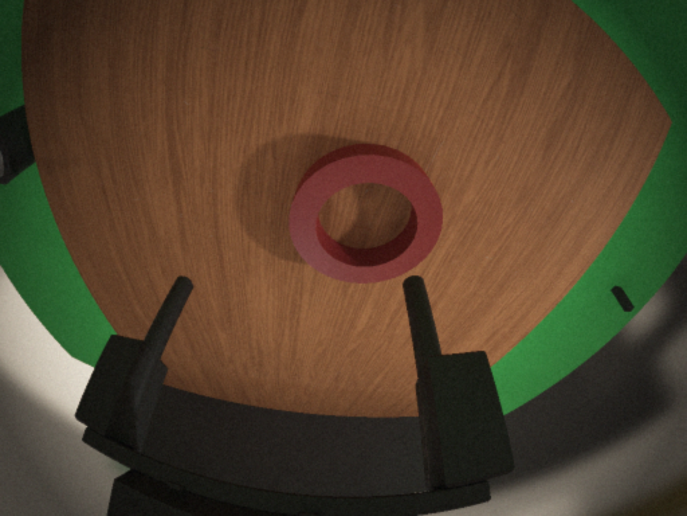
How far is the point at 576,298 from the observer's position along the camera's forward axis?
1.826 metres

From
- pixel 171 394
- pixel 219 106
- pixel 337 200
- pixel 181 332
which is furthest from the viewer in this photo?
pixel 171 394

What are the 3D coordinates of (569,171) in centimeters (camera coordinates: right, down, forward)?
(20.7, -7.9, 18.1)

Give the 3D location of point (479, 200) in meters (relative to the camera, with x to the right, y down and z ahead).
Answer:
(0.115, -0.048, 0.208)

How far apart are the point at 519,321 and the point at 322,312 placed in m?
0.284

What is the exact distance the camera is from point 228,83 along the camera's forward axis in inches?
5.79

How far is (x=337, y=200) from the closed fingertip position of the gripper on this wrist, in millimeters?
115

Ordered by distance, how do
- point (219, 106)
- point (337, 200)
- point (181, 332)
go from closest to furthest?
1. point (219, 106)
2. point (337, 200)
3. point (181, 332)

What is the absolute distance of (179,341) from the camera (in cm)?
36.8

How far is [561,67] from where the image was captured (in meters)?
0.124

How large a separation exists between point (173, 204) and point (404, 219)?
0.668ft

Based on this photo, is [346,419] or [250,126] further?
[346,419]

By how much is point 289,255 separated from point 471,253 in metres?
0.175

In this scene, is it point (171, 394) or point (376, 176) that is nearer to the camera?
point (376, 176)

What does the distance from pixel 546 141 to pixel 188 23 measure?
282mm

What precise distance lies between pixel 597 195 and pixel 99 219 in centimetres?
53.5

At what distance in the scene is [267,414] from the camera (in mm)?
553

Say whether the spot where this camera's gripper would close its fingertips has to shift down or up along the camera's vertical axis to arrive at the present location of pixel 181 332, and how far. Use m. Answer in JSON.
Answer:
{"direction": "down", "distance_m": 0.101}

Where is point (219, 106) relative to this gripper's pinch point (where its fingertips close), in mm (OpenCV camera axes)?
(-64, -116, 46)

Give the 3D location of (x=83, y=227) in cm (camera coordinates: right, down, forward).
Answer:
(-30.7, -3.6, 21.8)

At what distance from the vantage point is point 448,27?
0.398 feet

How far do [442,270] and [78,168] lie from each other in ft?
1.279

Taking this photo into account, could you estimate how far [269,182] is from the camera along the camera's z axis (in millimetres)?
199

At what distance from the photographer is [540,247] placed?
24.2cm

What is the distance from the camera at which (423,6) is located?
0.371 ft

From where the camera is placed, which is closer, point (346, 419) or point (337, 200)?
point (337, 200)

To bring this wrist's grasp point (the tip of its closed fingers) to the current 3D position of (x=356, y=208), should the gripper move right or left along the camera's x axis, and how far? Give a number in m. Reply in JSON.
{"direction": "right", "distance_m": 0.033}
